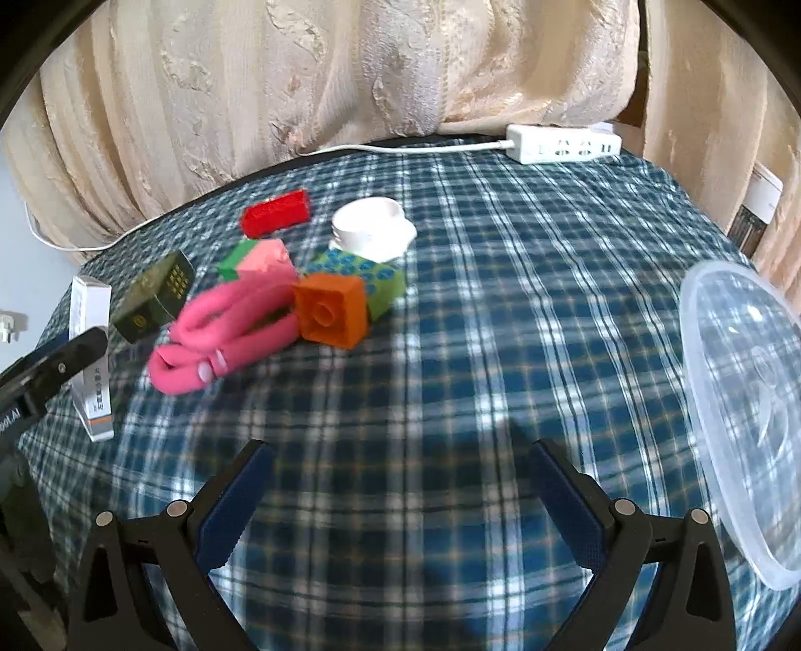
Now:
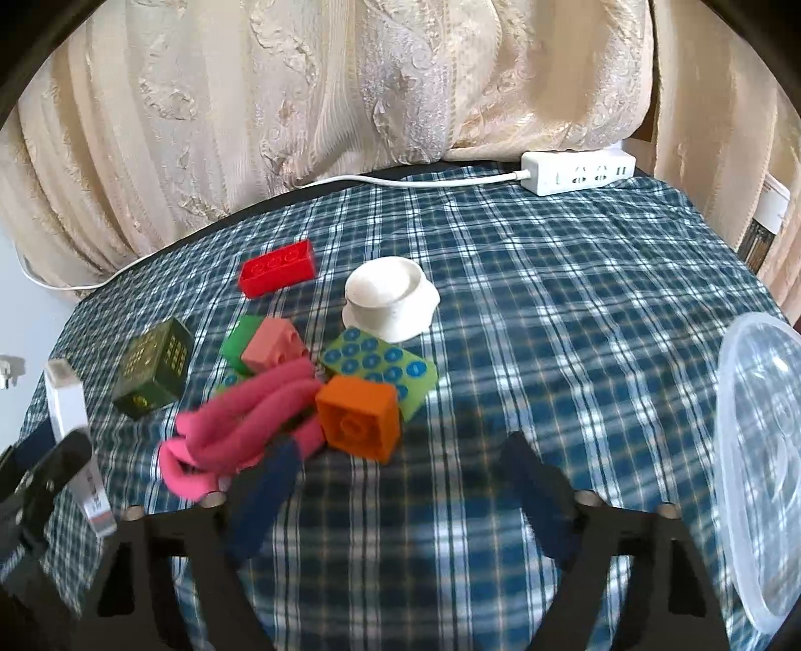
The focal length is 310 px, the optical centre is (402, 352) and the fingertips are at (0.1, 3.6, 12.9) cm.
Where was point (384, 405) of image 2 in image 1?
[350, 287]
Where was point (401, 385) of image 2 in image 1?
[371, 284]
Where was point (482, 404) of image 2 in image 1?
[444, 307]
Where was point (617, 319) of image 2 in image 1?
[582, 254]
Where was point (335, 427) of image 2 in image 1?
[308, 315]
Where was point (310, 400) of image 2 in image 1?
[290, 297]
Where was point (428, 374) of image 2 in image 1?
[396, 277]
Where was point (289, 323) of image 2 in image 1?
[281, 244]
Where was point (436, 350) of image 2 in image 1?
[408, 269]
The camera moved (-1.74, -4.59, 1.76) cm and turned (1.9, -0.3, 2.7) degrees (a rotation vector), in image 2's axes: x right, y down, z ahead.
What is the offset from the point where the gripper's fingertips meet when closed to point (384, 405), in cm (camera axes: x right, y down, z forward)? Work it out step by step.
In image 1: (350, 287)
Lens distortion: small
With the camera's turn undone = (350, 287) rotated by (-1.9, 0.3, -2.7) degrees = (349, 300)
Shift in y = 300 − 405 = -105 px
Pixels from centre = 300 − 352 = -52 px
Depth = (focal length × move down − pixels from centre × move ahead) ÷ shift = (310 × (-4.59) − (-52) × 1.76) ÷ (-105) = (-1422.9 − (-91.52)) ÷ (-105) = -1331.38 ÷ (-105) = 12.7 cm
Right of the camera = (x − centre x) × depth ÷ focal length = (384 − 402) × 12.7 ÷ 310 = -0.7 cm
Down from the camera = (y − centre y) × depth ÷ focal length = (405 − 352) × 12.7 ÷ 310 = 2.2 cm
Offset = (right, down, depth) − fingertips = (-0.7, 2.2, 12.7) − (0.1, 3.6, 12.9) = (-0.8, -1.4, -0.2) cm
Between the fingers? maybe
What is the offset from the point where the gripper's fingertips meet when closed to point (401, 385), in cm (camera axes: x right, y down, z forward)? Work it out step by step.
In image 1: (371, 284)
Lens distortion: small
With the camera's turn undone = (371, 284) rotated by (-1.9, 0.3, -2.7) degrees = (370, 296)
Shift in y = 296 − 385 = -89 px
Pixels from centre = 296 − 352 = -56 px
Depth = (focal length × move down − pixels from centre × move ahead) ÷ shift = (310 × (-4.59) − (-56) × 1.76) ÷ (-89) = (-1422.9 − (-98.56)) ÷ (-89) = -1324.34 ÷ (-89) = 14.9 cm
Right of the camera = (x − centre x) × depth ÷ focal length = (401 − 402) × 14.9 ÷ 310 = 0.0 cm
Down from the camera = (y − centre y) × depth ÷ focal length = (385 − 352) × 14.9 ÷ 310 = 1.6 cm
Offset = (right, down, depth) − fingertips = (0.0, 1.6, 14.9) − (0.1, 3.6, 12.9) = (-0.1, -2.0, 2.0) cm
Between the fingers? no
